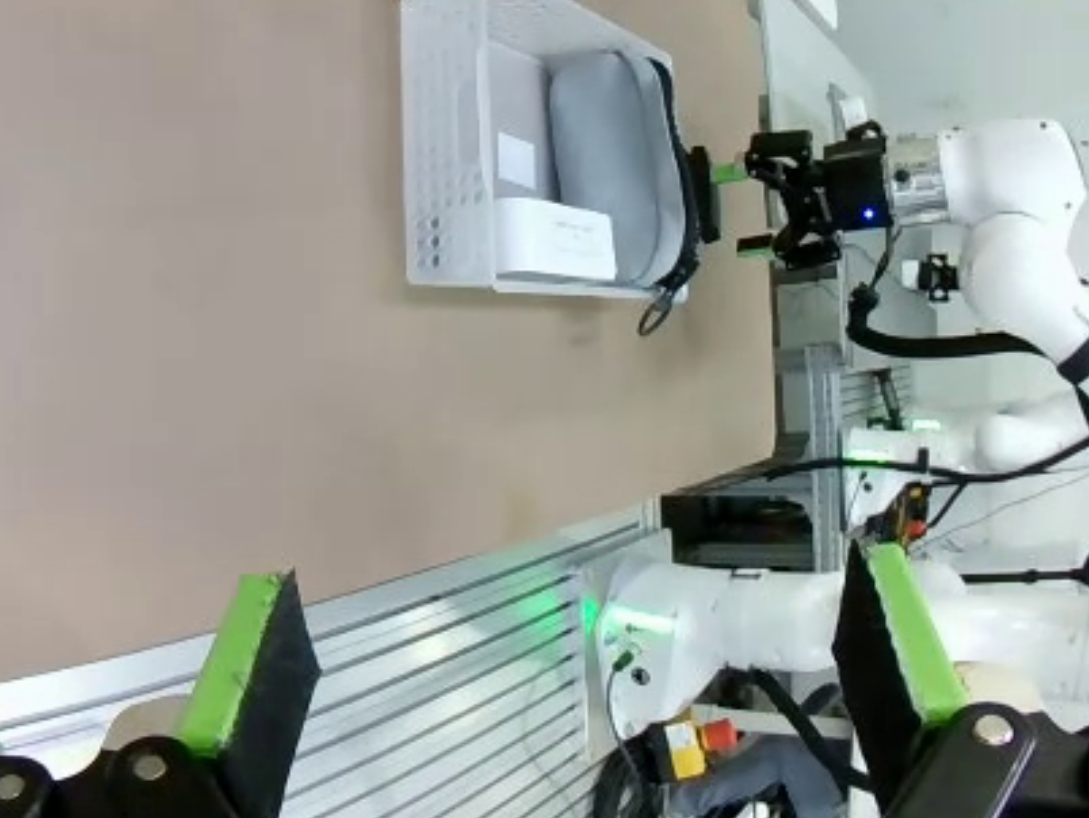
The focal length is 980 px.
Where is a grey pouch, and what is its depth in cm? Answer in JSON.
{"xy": [621, 161], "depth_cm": 75.6}
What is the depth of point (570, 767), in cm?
100.4
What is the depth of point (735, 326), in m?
1.10
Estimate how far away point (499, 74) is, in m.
0.73
